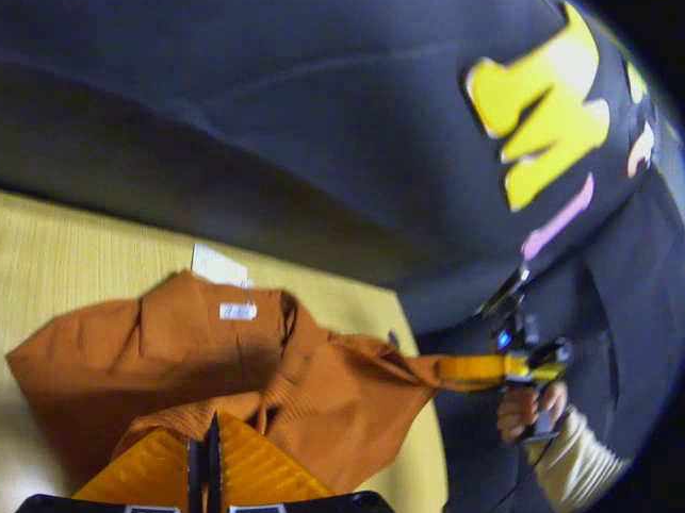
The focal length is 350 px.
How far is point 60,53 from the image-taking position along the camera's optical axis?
0.353ft

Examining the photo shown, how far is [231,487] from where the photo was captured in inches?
2.93

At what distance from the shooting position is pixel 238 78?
0.605ft

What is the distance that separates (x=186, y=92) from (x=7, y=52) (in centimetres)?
11.8

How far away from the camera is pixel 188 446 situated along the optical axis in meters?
0.093

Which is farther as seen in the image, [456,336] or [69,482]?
[456,336]

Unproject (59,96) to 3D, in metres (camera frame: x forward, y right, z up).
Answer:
(0.131, -0.155, 0.119)

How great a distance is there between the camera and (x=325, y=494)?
7.9cm

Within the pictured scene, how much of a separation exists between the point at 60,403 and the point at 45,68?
23.0 cm

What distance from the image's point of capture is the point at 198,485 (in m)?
0.072

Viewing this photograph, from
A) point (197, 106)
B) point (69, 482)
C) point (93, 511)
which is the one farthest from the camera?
point (197, 106)

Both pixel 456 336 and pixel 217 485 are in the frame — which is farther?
pixel 456 336

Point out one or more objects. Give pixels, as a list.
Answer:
- garment (208, 365)

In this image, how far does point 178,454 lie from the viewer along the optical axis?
0.279 feet

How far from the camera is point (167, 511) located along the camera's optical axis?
0.051 m

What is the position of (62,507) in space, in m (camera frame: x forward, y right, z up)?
(0.037, -0.055, -0.067)

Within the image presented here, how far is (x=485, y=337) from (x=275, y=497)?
1122 mm

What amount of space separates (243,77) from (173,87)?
0.149 feet
